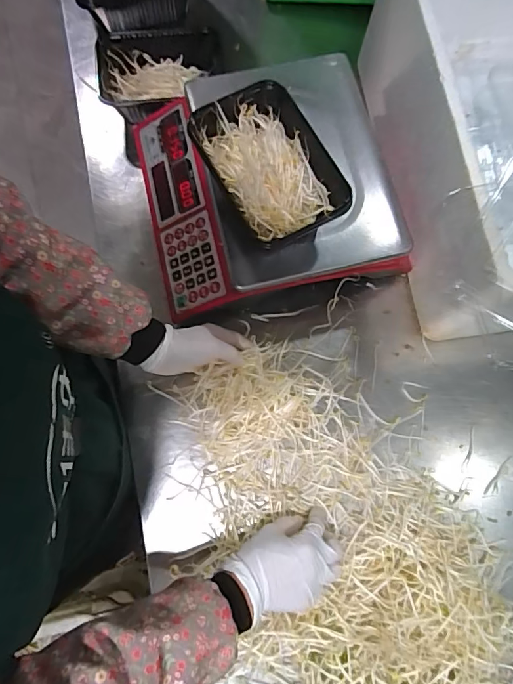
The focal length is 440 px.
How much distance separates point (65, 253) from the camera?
42.0 centimetres

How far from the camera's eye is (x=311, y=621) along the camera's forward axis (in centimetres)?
50.8

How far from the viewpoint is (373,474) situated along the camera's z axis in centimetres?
54.9

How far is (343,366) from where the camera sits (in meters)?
0.593

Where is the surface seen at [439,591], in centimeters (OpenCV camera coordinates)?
(20.8, 28.4, 49.7)

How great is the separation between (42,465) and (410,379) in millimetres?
464

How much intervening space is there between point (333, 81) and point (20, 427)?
53.4 centimetres

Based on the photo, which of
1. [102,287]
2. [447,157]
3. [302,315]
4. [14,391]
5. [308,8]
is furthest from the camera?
[308,8]

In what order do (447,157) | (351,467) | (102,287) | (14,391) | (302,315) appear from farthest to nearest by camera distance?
(302,315) → (351,467) → (447,157) → (102,287) → (14,391)

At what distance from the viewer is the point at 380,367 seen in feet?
1.953

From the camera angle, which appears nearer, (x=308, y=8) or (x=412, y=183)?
(x=412, y=183)

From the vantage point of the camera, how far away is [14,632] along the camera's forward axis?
10.72 inches

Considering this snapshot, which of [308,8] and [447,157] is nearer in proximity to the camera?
[447,157]

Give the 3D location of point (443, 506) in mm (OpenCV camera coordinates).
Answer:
(234, 206, 548)

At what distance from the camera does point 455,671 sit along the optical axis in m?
0.493

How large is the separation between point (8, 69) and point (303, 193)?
1793 mm

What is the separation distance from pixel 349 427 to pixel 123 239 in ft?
1.350

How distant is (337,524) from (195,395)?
23.7cm

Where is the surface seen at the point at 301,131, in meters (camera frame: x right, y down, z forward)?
(0.050, -0.236, 0.490)

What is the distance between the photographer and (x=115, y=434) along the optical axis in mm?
496

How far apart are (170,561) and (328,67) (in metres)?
0.646

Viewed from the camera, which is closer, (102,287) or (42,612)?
(42,612)

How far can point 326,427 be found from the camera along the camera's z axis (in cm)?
56.8
